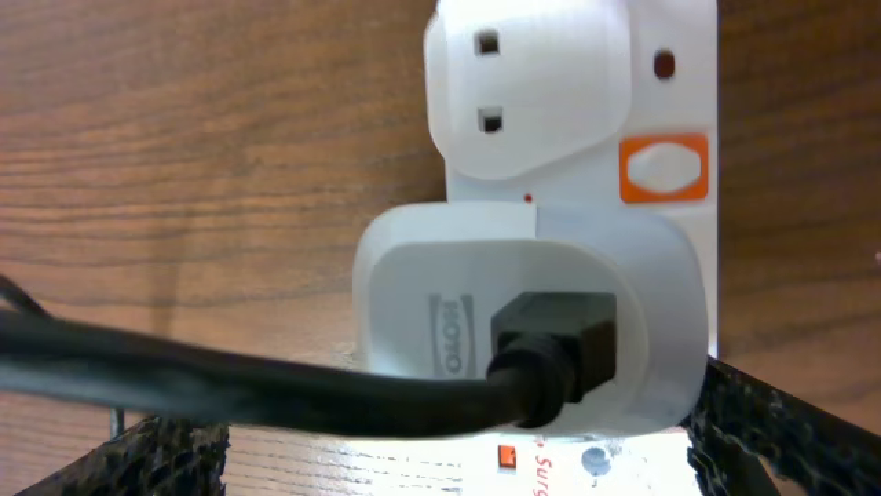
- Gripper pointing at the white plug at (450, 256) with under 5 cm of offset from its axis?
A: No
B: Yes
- B: Yes
